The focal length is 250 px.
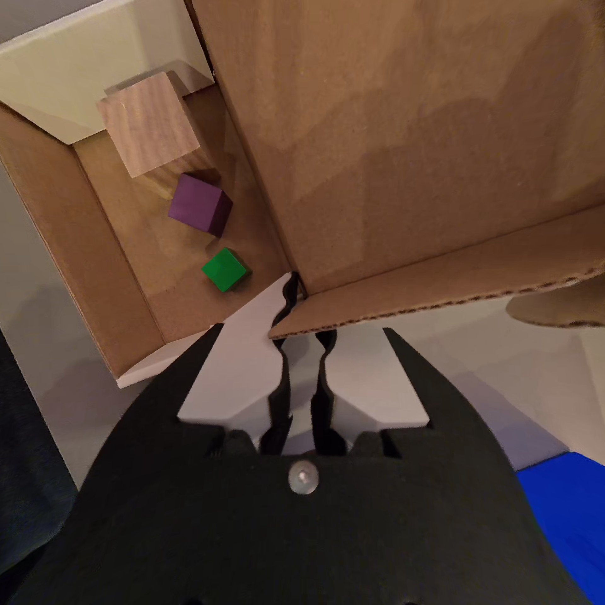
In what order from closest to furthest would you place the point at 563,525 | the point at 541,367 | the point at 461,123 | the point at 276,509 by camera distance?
1. the point at 276,509
2. the point at 461,123
3. the point at 563,525
4. the point at 541,367

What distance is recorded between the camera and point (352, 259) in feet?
0.34

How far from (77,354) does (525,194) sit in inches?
9.82

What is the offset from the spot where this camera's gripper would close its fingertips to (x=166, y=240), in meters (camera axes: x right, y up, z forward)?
(-0.093, 0.027, 0.019)

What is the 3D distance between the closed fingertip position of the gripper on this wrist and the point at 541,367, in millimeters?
197

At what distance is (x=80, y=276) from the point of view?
5.11 inches

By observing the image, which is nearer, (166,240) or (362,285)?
(362,285)

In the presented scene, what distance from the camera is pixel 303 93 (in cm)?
9.4

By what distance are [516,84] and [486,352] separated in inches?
6.97

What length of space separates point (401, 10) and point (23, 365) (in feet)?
0.89

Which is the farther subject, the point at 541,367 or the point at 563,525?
the point at 541,367

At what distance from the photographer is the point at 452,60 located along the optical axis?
0.231ft

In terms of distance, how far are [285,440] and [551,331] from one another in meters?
0.22

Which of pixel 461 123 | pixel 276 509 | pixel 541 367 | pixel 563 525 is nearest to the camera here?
pixel 276 509

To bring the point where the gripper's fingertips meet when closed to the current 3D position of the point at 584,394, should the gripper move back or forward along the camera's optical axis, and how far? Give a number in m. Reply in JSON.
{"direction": "forward", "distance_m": 0.044}

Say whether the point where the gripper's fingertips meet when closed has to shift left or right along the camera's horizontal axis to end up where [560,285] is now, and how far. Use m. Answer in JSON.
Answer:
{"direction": "right", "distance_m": 0.043}

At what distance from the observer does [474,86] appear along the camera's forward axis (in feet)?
0.23

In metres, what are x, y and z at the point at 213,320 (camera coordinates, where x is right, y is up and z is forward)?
(-0.062, -0.013, 0.177)

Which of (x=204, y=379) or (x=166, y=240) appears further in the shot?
(x=166, y=240)

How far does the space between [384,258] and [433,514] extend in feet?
0.25

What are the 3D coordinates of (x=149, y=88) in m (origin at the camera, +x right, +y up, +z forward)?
(-0.076, 0.106, 0.126)

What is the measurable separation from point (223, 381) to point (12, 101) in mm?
176

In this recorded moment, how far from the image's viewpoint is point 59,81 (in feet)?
0.41

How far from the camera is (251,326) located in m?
0.09

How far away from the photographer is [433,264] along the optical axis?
79 mm

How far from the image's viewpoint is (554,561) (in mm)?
43

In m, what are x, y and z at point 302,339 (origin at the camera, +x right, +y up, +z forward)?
(0.000, -0.027, 0.183)
